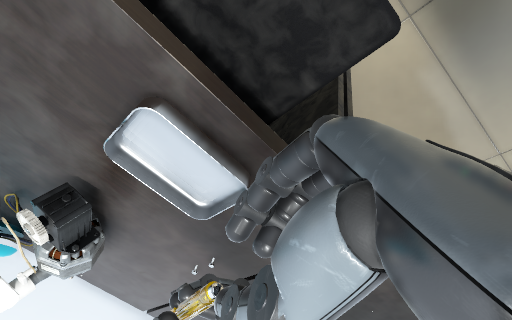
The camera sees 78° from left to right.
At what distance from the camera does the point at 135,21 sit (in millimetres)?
235

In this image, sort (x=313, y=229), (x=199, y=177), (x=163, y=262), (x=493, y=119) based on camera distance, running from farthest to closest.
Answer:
(x=493, y=119), (x=163, y=262), (x=199, y=177), (x=313, y=229)

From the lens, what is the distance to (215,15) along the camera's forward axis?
1.685ft

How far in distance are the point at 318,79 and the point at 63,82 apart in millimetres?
394

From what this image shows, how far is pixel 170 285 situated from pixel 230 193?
0.28m

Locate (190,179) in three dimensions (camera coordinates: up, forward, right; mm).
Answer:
(-21, 337, -70)

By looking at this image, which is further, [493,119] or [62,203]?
[493,119]

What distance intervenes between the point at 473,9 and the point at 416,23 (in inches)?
5.29

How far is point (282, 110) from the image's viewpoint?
609 mm

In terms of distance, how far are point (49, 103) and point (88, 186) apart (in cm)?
11.7

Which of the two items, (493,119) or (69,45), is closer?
(69,45)

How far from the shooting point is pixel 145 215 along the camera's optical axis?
1.321 feet

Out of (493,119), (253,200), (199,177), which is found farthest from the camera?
(493,119)

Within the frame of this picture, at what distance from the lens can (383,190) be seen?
78 mm

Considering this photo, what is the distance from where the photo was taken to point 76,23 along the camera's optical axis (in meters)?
0.24

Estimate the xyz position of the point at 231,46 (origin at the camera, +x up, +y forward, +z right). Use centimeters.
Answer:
(19.4, 54.3, -4.2)

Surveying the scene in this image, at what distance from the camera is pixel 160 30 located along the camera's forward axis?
25.1 cm

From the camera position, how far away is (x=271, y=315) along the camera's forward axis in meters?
0.10

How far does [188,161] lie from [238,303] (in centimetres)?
20.8

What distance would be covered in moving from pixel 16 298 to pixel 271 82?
47.5 centimetres

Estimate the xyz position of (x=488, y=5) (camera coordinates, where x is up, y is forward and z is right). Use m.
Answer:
(0.397, 0.816, 0.597)

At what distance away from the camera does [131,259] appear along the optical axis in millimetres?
491

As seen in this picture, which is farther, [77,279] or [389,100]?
[389,100]
